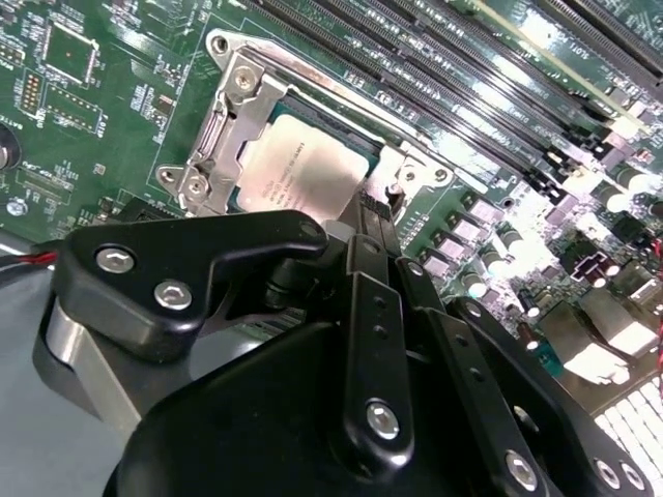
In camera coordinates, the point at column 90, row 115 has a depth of 15.3 cm.
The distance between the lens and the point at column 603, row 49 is 13.6 cm.
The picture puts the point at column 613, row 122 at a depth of 13.3 cm.
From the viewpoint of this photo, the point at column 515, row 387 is 10.0 cm away.
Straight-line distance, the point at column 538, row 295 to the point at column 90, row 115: 20.5 cm.
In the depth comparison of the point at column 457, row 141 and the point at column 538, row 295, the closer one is the point at column 457, row 141.
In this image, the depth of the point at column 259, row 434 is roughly 6.0 cm.
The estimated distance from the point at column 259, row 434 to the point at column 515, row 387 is 6.8 cm.
